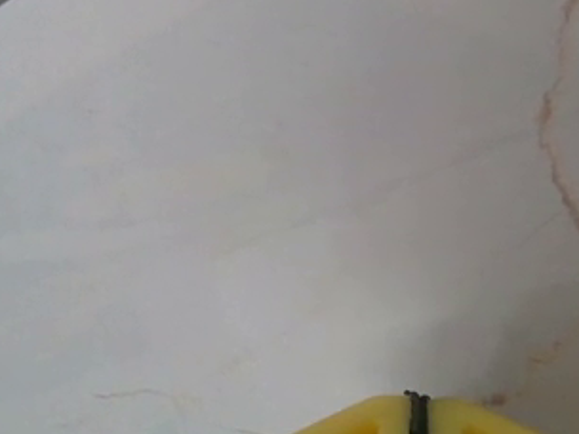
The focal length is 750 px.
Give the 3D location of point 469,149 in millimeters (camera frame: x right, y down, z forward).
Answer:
(25, -10, 104)

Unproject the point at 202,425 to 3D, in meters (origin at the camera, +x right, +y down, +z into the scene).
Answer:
(-0.015, 0.037, 0.139)

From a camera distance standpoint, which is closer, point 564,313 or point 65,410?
point 564,313

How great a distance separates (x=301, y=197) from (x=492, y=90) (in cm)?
3.6

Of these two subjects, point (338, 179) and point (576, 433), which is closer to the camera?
point (576, 433)

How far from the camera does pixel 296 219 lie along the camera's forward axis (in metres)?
0.123

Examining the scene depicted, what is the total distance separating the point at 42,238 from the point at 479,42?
101mm

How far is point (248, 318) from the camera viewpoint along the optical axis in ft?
0.428

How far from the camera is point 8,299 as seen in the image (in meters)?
0.170

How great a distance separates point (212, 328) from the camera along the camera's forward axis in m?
0.136

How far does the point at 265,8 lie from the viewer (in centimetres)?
12.3

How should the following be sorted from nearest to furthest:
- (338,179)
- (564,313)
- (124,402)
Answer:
(564,313)
(338,179)
(124,402)

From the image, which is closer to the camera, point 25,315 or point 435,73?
point 435,73

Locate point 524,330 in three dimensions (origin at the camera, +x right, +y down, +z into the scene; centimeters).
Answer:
(3.2, 1.6, 10.1)

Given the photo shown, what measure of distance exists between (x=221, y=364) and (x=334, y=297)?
0.089ft

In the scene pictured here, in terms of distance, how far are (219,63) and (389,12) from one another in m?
0.034

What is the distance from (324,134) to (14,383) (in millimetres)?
95

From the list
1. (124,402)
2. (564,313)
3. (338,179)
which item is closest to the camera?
(564,313)

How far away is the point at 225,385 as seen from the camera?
0.442 feet

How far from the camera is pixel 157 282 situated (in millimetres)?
143

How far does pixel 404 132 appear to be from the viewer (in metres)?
0.110

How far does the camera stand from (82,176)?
153mm
